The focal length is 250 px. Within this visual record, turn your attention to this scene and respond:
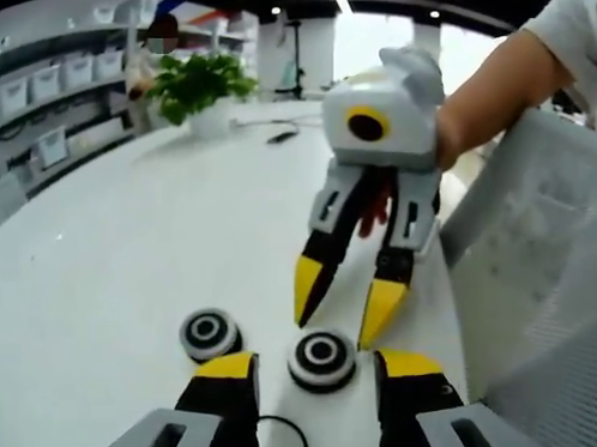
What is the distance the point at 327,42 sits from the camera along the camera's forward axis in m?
4.086

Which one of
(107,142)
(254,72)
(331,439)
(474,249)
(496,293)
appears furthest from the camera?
(254,72)

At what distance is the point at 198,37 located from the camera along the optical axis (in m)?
2.570

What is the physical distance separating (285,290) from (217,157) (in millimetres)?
438

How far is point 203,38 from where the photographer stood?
2650mm

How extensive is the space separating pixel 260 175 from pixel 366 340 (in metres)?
0.350

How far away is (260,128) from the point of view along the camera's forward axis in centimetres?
81.3

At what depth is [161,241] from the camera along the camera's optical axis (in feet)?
0.913

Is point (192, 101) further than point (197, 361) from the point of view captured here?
Yes

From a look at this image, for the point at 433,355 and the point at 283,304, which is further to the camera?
the point at 283,304

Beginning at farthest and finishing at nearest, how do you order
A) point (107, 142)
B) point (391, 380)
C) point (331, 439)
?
point (107, 142)
point (331, 439)
point (391, 380)

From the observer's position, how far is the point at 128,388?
0.407 ft

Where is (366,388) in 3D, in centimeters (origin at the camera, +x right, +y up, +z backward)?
(4.2, -10.4, -13.2)

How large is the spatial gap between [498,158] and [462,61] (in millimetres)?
5375

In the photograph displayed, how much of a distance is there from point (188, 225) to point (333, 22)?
540.7cm

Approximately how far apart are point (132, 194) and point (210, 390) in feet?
1.512

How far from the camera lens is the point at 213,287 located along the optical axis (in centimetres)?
21.6

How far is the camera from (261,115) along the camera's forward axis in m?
1.085

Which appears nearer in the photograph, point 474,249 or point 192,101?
point 474,249

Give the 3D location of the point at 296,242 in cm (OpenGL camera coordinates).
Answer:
(-0.2, -2.0, -26.8)

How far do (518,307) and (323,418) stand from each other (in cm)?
17.9

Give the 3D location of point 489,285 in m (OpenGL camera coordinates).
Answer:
(0.184, -0.059, -0.190)

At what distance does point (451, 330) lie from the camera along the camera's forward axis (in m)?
0.162
